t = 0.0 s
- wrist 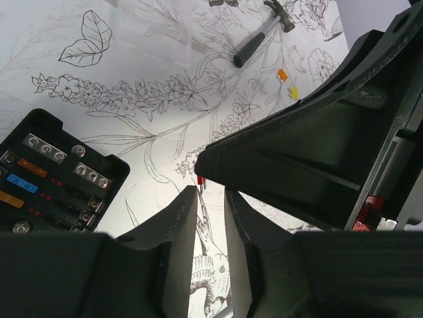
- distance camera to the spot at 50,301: 29 mm
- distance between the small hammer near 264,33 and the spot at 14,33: 320 mm
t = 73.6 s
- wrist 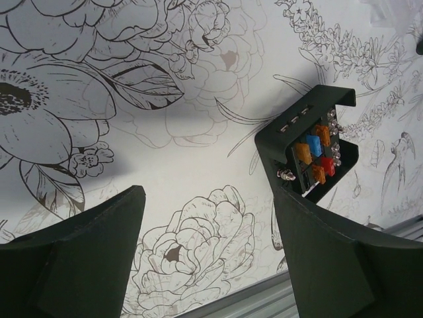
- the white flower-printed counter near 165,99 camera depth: 161 mm
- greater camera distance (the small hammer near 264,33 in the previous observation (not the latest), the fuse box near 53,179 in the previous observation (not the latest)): the small hammer
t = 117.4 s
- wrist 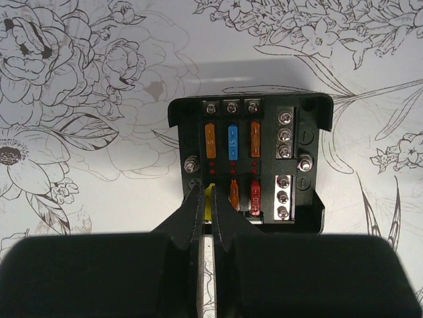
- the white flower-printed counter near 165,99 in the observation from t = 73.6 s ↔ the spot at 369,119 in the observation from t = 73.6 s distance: 266 mm
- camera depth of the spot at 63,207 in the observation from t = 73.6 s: 149 mm
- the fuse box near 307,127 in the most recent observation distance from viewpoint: 151 mm
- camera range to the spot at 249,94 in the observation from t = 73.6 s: 196 mm
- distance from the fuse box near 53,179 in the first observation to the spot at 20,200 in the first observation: 25 mm
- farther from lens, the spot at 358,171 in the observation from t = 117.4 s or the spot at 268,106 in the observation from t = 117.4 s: the spot at 358,171 in the observation from t = 117.4 s
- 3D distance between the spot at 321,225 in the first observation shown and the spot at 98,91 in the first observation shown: 228 mm
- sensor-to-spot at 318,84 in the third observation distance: 162 mm
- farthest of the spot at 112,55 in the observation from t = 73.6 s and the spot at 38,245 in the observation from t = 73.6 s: the spot at 112,55 in the observation from t = 73.6 s
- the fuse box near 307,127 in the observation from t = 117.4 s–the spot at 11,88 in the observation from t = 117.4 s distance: 202 mm
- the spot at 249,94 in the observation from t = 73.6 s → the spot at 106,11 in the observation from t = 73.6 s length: 108 mm
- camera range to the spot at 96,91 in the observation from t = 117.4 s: 176 mm
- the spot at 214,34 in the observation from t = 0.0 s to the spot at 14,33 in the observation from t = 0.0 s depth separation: 133 mm
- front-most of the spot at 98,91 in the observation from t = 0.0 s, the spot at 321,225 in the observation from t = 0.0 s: the spot at 321,225 in the observation from t = 0.0 s
